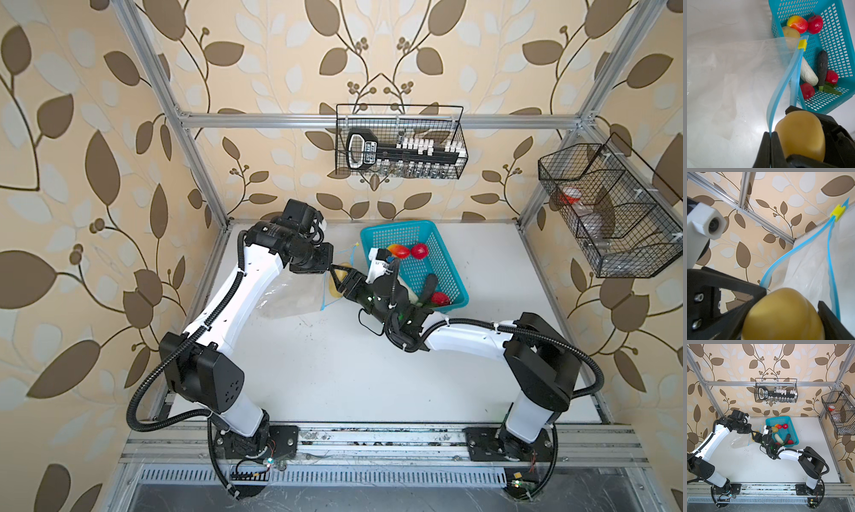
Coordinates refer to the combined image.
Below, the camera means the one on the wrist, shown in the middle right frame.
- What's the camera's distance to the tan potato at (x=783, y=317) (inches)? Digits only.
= 2.7
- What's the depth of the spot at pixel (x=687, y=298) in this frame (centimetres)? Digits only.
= 9.6
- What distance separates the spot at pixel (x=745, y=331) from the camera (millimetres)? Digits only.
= 72
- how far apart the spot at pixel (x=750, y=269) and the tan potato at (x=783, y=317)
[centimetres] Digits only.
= 54.7
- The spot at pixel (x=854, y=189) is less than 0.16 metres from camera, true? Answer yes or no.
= no
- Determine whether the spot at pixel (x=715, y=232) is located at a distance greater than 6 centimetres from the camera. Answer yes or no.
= yes
